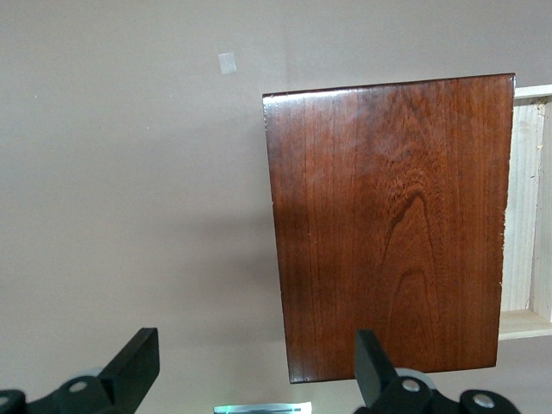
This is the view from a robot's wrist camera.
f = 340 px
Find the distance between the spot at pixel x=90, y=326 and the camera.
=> 62.7 centimeters
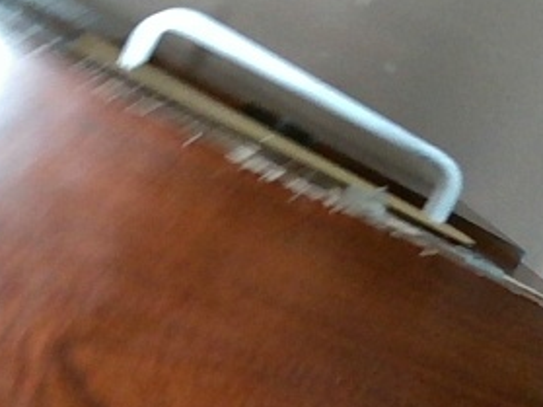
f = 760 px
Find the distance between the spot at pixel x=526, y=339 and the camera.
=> 32.5 centimeters
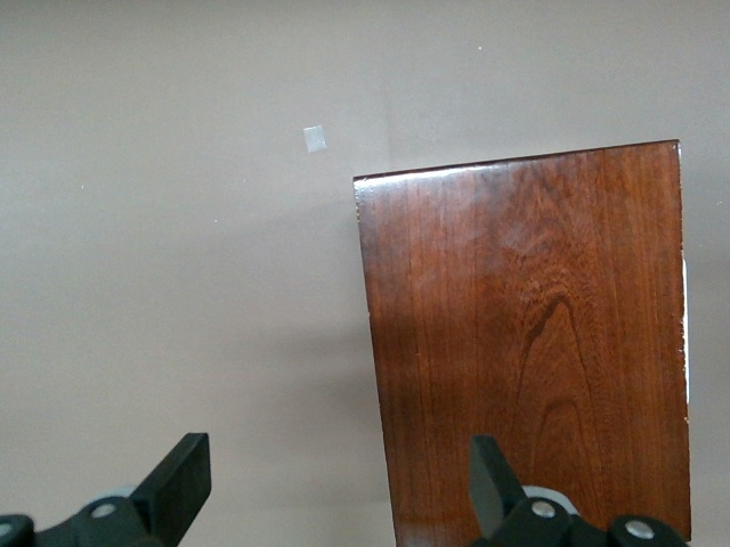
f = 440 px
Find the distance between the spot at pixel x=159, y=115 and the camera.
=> 56.4 centimeters
